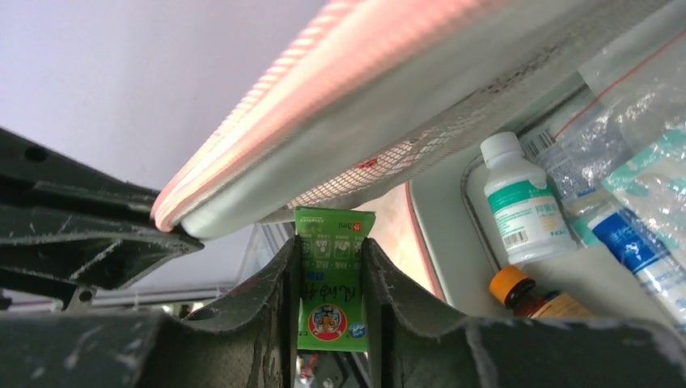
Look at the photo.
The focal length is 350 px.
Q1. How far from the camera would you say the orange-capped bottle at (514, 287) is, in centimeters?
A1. 25.9 cm

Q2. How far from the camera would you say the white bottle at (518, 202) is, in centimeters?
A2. 25.5 cm

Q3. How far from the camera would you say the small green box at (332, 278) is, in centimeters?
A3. 13.6 cm

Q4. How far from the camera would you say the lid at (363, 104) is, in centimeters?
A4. 8.8 cm

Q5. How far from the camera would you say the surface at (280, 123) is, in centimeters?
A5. 8.9 cm

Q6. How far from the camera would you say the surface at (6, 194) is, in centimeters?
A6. 15.4 cm

